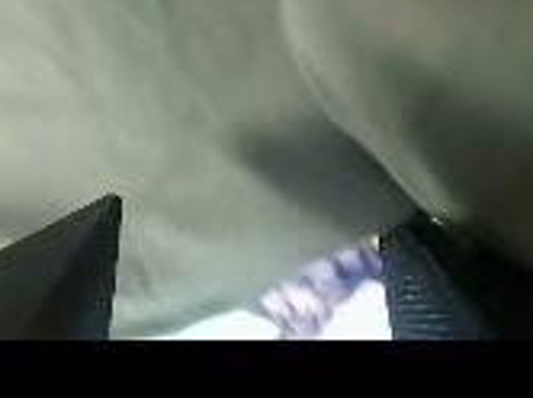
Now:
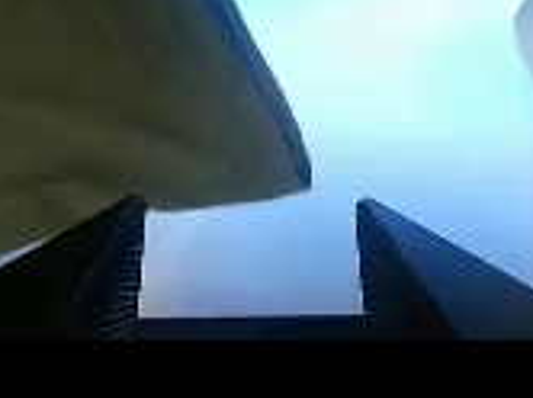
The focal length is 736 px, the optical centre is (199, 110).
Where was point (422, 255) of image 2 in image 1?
on the gripper
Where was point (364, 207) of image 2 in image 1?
on the gripper
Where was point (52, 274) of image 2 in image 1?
on the gripper
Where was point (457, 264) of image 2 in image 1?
on the gripper
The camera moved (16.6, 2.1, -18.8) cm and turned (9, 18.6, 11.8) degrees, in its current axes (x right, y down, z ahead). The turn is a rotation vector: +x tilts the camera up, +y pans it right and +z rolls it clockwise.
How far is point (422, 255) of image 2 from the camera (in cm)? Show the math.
Match in image 1: it moves with the camera, so can't triangulate
Depth by eye ≈ 13.0 cm
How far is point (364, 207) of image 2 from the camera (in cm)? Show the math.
Match in image 1: it moves with the camera, so can't triangulate
Depth by eye ≈ 16.0 cm
